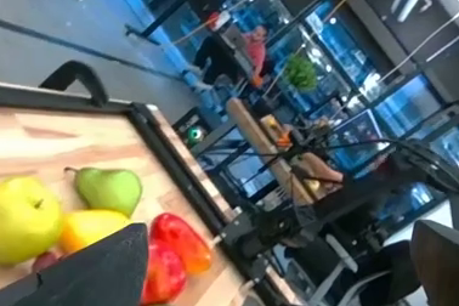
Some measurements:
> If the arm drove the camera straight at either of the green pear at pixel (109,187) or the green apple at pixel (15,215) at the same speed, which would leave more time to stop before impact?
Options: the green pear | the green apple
the green pear
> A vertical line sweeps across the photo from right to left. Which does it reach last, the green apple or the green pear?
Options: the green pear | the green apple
the green apple
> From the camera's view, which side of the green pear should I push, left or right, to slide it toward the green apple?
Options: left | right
right
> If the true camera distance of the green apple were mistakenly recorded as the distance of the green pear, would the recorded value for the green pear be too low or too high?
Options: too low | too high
too low
